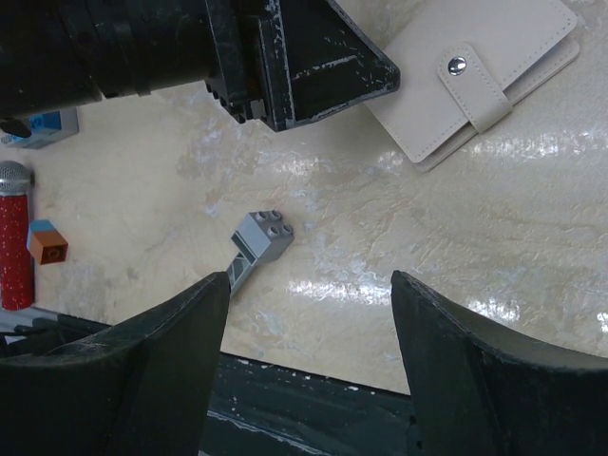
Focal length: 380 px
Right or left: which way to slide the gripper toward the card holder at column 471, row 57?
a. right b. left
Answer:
a. right
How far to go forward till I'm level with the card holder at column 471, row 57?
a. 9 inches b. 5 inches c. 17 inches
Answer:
b. 5 inches
